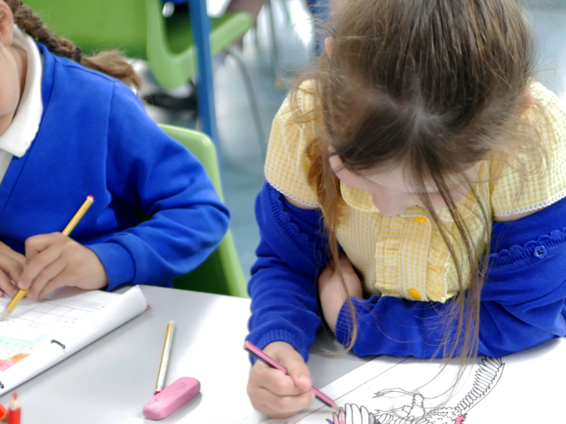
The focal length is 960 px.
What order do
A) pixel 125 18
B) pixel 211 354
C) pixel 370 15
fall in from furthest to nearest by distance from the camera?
pixel 125 18, pixel 211 354, pixel 370 15

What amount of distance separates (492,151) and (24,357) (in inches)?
20.5

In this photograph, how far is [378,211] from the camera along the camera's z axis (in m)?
1.02

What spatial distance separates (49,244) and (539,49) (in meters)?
0.61

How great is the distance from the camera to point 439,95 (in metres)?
0.80

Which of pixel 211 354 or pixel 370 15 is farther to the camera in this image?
pixel 211 354

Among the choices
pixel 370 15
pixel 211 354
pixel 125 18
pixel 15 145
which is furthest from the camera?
pixel 125 18

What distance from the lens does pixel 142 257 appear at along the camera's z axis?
3.85ft

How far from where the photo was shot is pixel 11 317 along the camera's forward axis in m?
1.08

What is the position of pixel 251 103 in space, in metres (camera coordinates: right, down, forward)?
(-0.11, -0.38, 3.37)

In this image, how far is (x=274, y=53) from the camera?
3756mm

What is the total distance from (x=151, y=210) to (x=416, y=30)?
0.58 metres

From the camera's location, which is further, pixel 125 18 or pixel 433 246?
pixel 125 18

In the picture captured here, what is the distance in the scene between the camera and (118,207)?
133 cm

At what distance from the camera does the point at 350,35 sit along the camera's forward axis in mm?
829

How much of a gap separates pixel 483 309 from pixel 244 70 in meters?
2.20

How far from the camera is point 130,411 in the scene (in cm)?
92

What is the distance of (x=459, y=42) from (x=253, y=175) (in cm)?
218

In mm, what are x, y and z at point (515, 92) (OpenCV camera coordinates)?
(204, -105, 851)

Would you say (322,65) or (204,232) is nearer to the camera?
(322,65)

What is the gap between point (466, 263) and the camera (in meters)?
1.00

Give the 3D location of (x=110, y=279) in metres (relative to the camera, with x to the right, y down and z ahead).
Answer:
(-0.21, 0.08, 1.14)

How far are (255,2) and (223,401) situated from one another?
254cm
